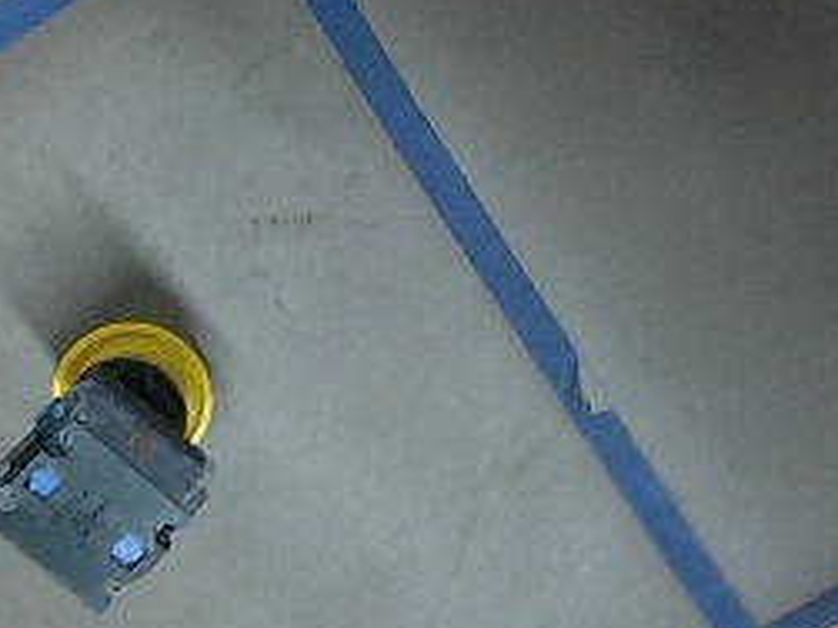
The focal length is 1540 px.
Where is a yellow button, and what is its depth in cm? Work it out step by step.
Pixel: (105, 452)
Endpoints: (48, 403), (196, 517)
Span in the image = √((196 − 48)² + (517 − 403)²) = 187 px
Actual span ≈ 3.7 cm
Depth = focal length × actual span / span in the image = 1540 × 3.7 / 187 = 30.5 cm
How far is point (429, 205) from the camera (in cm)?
36.7
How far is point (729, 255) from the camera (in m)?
0.371
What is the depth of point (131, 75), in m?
0.359
